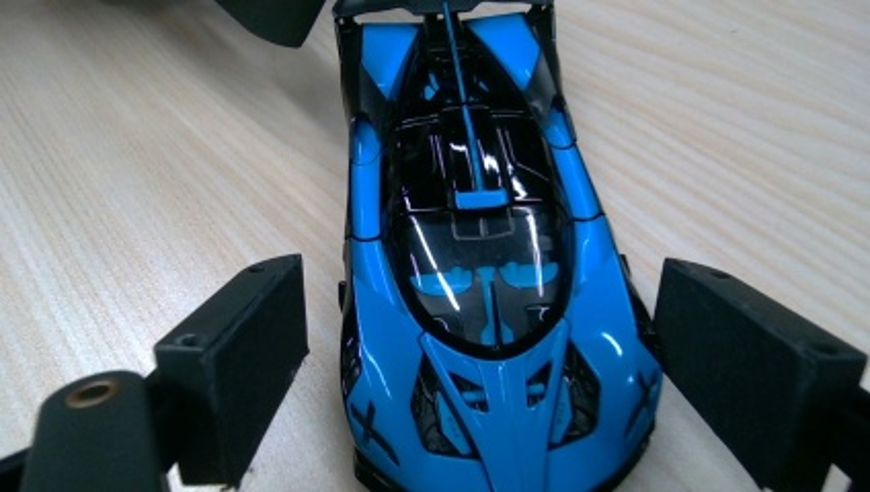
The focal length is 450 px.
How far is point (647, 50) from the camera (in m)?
0.176
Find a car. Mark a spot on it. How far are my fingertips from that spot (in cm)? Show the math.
Where the fingertips would meet: at (469, 272), depth ≈ 11.2 cm
Car: at (503, 372), depth ≈ 9.1 cm
Forward = object depth − fingertip depth = 9.1 − 11.2 = -2.1 cm
Right of the fingertips ≈ 0.5 cm
Down from the fingertips ≈ 1.9 cm
Distance = √(forward² + right² + down²) = √((-2.1)² + 0.5² + 1.9²) = 2.9 cm
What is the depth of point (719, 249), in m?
0.131
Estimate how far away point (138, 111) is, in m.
0.160
